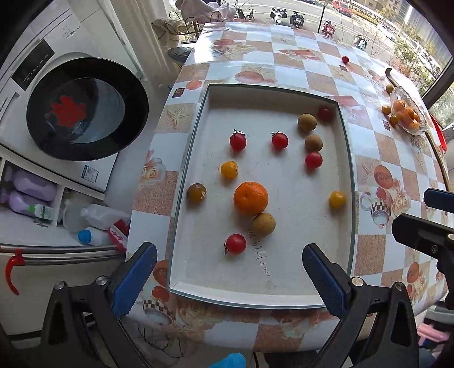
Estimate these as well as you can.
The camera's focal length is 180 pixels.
**Question:** Judging by true size rather than image size, which is smaller: the orange at <251, 194> or the red tomato at <235, 243>?
**Answer:** The red tomato

**Question:** Taking the brown fruit at <312, 143> as the reference point, is the red tomato at <235, 243> to the right or to the left in the picture?
**Answer:** Left

**Question:** Considering the location of the brown fruit at <312, 143>, what displacement along the camera's left/right, up/down and forward/back would the orange at <251, 194> need to reach it?
**Answer:** 8.9 cm right, 6.9 cm up and 2.6 cm forward

**Question:** From the orange at <251, 194>, which vertical direction in the image leads to the tray at <267, 276>? Say up or down.
**Answer:** Down

**Question:** With respect to the tray at <267, 276>, what is the relative position of the red tomato at <235, 243> along the camera's left/right, up/down and forward/back axes?
**Answer:** 3.9 cm left, 4.6 cm up and 0.5 cm back

